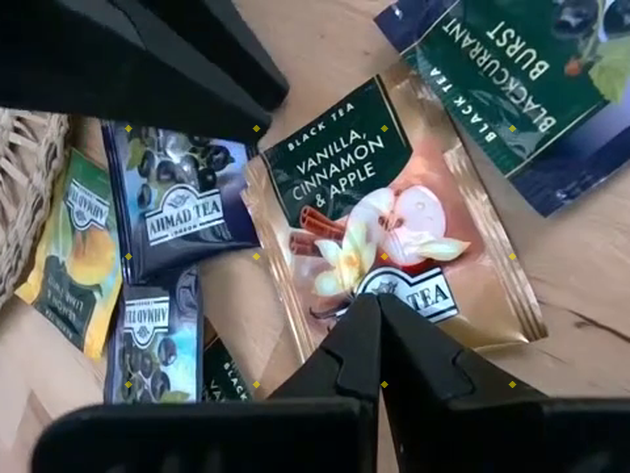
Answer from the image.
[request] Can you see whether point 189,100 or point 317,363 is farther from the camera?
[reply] point 189,100
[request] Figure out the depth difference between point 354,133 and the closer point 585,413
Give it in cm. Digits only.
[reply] 8.7
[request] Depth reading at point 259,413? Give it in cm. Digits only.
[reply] 3.5
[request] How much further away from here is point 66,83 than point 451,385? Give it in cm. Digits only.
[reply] 4.2
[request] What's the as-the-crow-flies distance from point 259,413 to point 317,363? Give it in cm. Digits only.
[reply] 3.4
